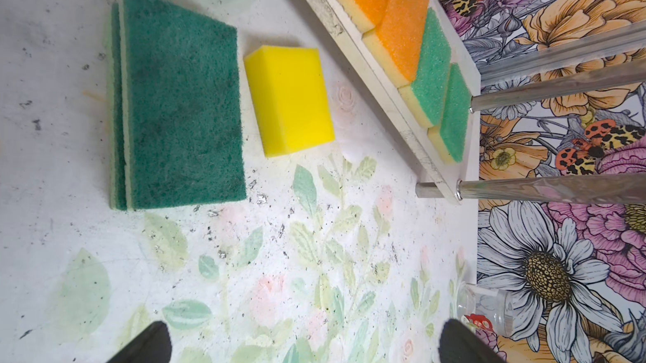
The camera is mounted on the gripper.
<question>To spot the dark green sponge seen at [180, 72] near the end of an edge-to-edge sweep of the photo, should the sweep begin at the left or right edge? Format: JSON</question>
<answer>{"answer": "right"}</answer>
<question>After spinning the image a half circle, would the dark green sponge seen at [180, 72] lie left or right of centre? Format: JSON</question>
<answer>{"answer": "right"}</answer>
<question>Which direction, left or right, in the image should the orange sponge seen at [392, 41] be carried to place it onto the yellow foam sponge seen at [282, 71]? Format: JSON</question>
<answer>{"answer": "left"}</answer>
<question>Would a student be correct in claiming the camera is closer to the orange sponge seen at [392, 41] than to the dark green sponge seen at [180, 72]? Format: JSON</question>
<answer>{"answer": "no"}</answer>
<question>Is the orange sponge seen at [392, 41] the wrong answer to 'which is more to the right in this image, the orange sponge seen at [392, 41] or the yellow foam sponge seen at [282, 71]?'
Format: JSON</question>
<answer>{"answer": "no"}</answer>
